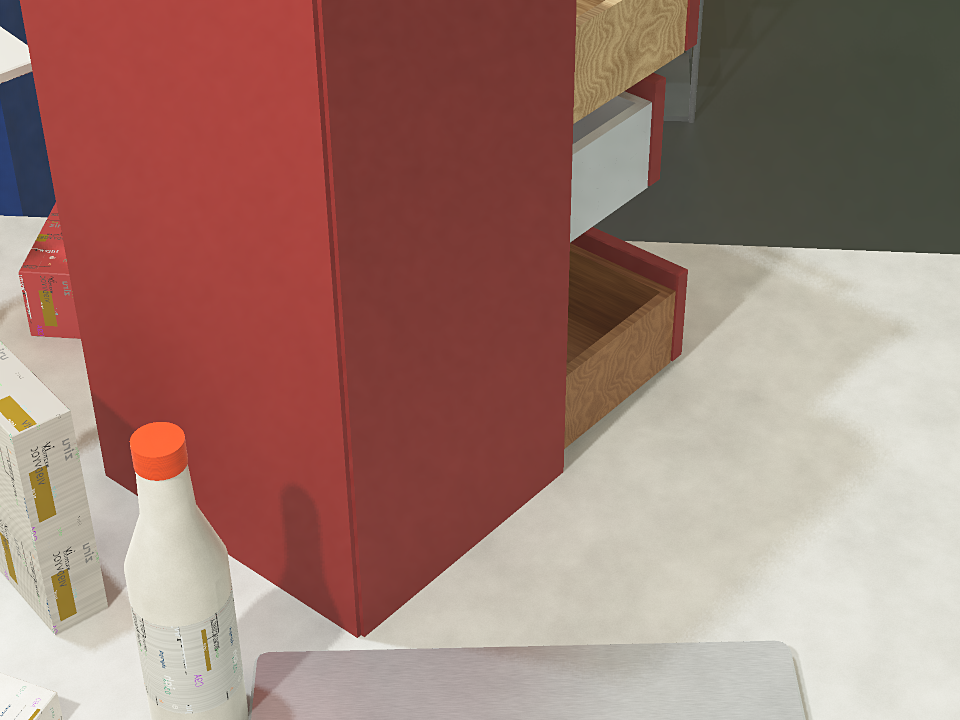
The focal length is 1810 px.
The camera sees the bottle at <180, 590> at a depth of 1026 mm.
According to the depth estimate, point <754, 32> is 3165 mm from the camera.
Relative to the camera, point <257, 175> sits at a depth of 1009 mm.
